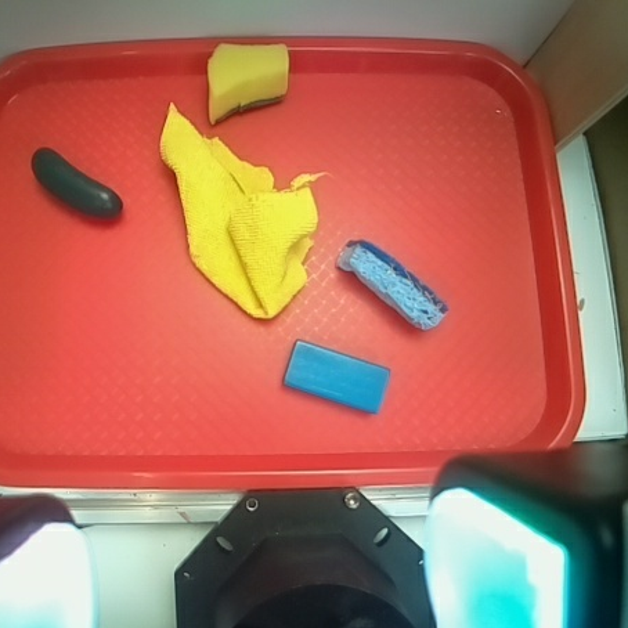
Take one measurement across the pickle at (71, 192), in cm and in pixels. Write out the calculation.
Physical size ~ 2.2 cm
Edges: (64, 203), (83, 175)
Apparent size = sqrt((83 - 64)**2 + (203 - 175)**2) = 34 px
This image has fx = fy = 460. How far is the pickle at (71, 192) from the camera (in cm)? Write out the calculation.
Distance = focal length * physical size / apparent size = 460 * 2.2 / 34 = 29.8 cm
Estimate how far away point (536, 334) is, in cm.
28.7
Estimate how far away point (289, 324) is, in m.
0.284
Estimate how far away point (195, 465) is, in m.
0.266
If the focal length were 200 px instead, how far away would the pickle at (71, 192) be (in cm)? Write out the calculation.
Distance = focal length * physical size / apparent size = 200 * 2.2 / 34 = 12.9 cm
